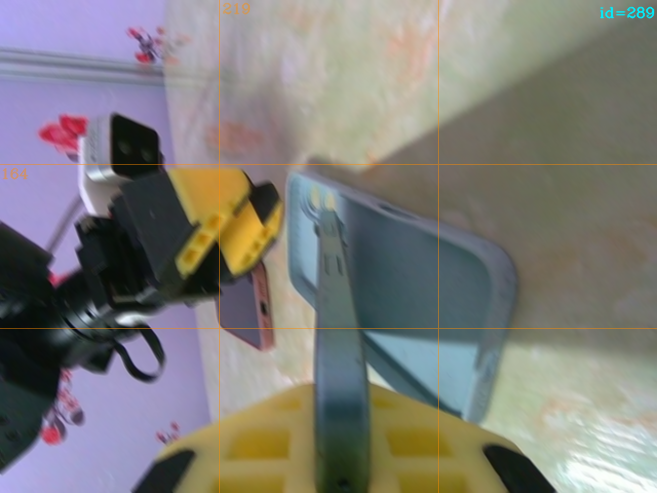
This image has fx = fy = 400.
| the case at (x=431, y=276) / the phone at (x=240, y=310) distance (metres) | 0.247 |
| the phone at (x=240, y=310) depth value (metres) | 0.360 |
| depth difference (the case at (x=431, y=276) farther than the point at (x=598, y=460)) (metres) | 0.043 |
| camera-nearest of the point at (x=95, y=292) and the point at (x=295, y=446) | point at (x=295, y=446) |
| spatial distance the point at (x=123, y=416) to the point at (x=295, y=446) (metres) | 0.755 |
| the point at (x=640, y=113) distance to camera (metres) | 0.089 |
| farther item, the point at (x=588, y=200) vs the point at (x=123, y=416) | point at (x=123, y=416) |
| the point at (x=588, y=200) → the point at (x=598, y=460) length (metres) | 0.069 |
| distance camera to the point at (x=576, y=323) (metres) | 0.107 |
